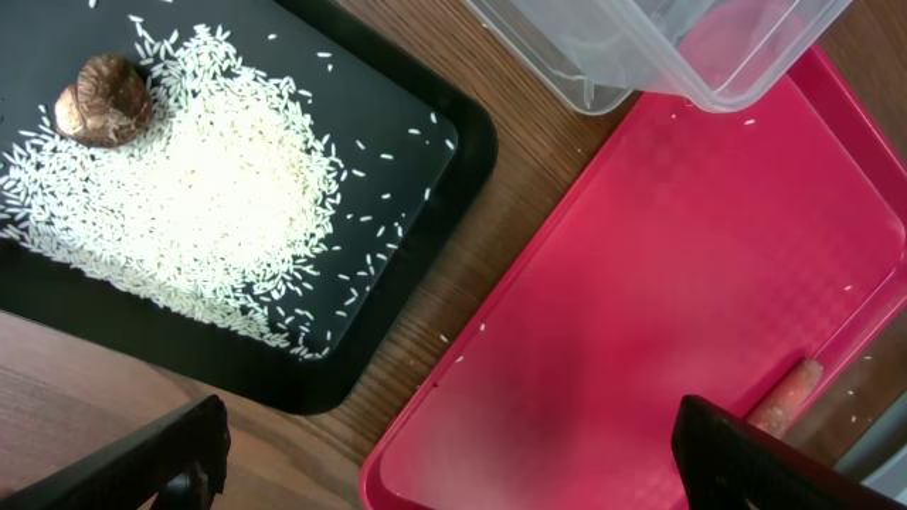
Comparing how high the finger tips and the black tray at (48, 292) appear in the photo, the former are lower.
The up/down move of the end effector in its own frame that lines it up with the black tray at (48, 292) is 41 millimeters down.
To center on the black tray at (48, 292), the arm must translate left.
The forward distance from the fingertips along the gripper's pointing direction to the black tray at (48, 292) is 120 millimeters.
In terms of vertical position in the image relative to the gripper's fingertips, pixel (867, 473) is further down.
